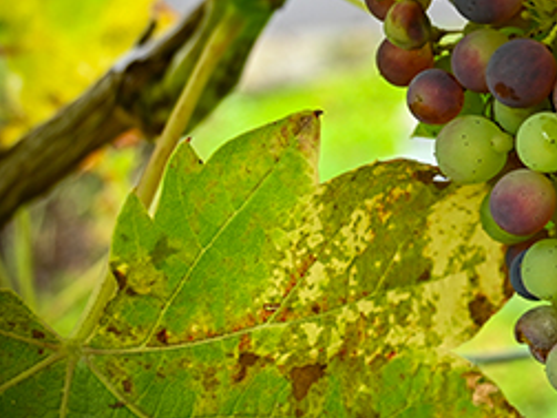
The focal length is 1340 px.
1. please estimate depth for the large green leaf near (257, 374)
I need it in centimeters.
roughly 28.4 centimeters
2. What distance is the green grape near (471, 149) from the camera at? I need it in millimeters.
roughly 258 millimeters
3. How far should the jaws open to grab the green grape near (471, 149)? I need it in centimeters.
roughly 1.5 centimeters
